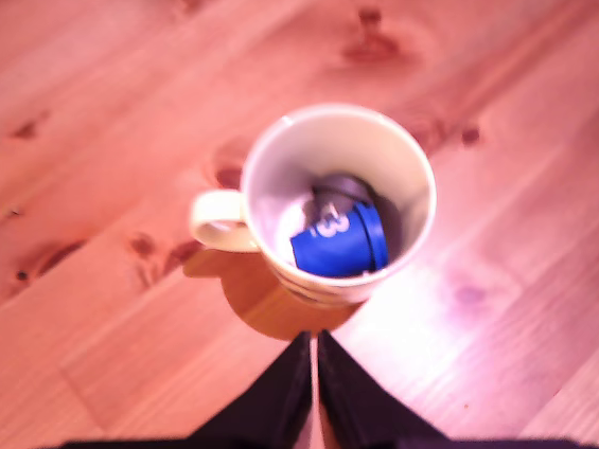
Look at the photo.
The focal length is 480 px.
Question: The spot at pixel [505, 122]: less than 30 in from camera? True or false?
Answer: true

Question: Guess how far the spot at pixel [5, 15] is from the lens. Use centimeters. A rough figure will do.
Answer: 35 cm

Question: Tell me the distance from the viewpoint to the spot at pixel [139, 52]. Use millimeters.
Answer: 341 mm

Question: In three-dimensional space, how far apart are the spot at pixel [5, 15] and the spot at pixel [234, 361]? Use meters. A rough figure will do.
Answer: 0.31 m

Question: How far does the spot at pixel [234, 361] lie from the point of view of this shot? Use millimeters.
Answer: 258 mm

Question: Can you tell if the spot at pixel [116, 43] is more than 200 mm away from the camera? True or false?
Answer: true

